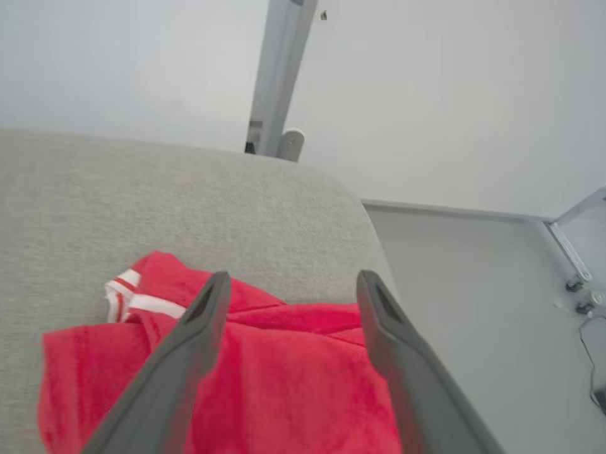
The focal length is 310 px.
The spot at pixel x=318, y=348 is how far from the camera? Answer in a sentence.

The spot at pixel x=318, y=348 lies at roughly 7.9 inches from the camera.

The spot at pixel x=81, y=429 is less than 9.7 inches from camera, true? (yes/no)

yes

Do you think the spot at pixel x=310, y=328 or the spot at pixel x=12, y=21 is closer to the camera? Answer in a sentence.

Of the spot at pixel x=310, y=328 and the spot at pixel x=12, y=21, the one in front from the camera's view is the spot at pixel x=310, y=328.

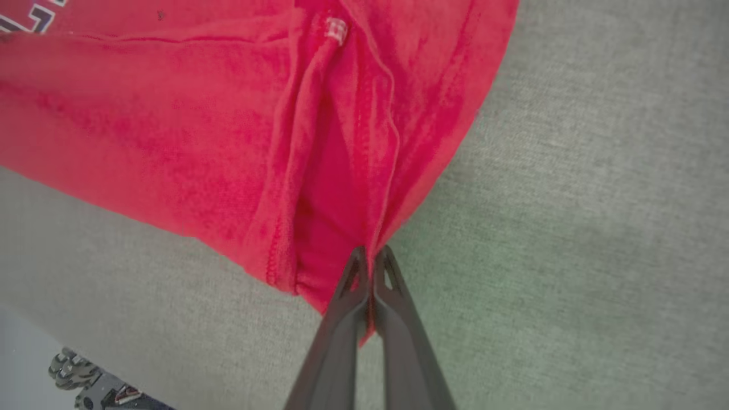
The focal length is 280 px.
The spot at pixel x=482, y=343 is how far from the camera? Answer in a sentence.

The spot at pixel x=482, y=343 lies at roughly 4.5 inches from the camera.

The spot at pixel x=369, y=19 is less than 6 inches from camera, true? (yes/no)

yes

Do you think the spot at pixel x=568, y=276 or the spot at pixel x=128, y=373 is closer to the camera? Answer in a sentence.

Of the spot at pixel x=568, y=276 and the spot at pixel x=128, y=373, the one in front from the camera's view is the spot at pixel x=568, y=276.

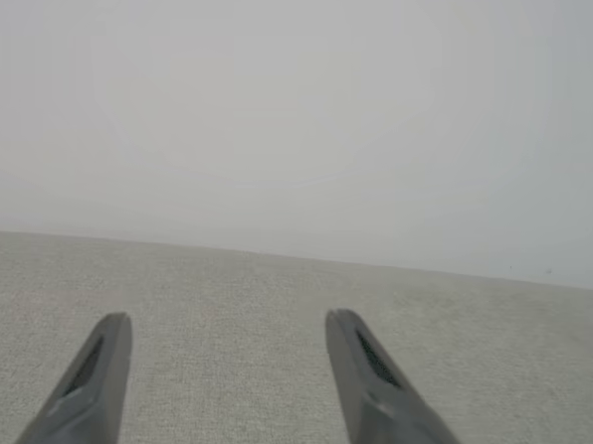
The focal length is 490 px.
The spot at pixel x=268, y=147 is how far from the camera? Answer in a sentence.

The spot at pixel x=268, y=147 lies at roughly 26.5 inches from the camera.

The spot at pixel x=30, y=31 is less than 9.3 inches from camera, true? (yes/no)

no

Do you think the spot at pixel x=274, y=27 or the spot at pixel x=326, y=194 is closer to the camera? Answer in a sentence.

Of the spot at pixel x=274, y=27 and the spot at pixel x=326, y=194, the one in front from the camera's view is the spot at pixel x=274, y=27.

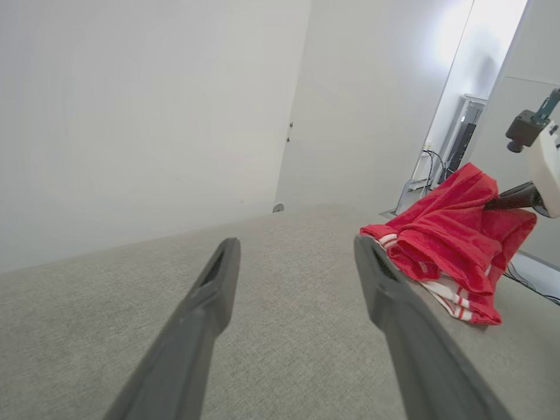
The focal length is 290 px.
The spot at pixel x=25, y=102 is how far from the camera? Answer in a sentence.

The spot at pixel x=25, y=102 lies at roughly 13.2 inches from the camera.

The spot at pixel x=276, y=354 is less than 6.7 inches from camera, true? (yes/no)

no

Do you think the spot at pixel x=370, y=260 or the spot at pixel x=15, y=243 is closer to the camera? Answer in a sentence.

Of the spot at pixel x=370, y=260 and the spot at pixel x=15, y=243, the one in front from the camera's view is the spot at pixel x=370, y=260.

